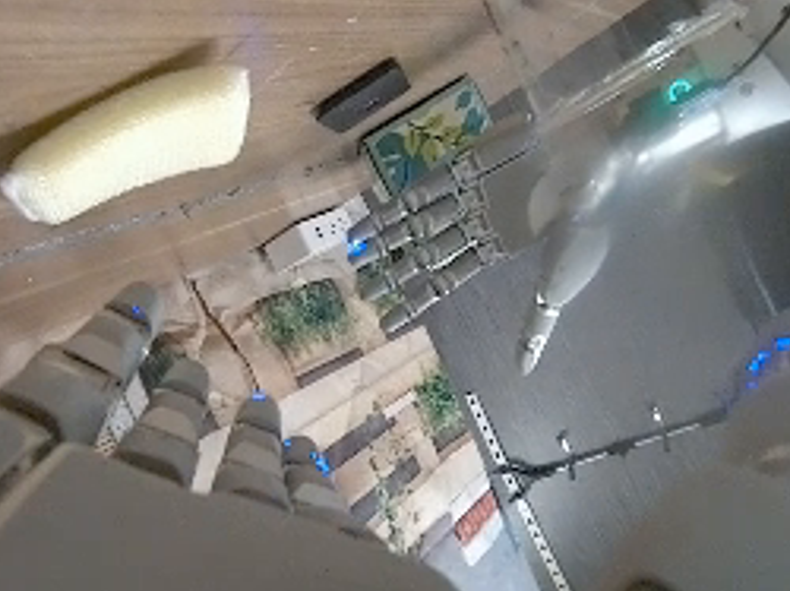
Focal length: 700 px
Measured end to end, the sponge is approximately 0.10 m.
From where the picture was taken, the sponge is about 0.28 m away.
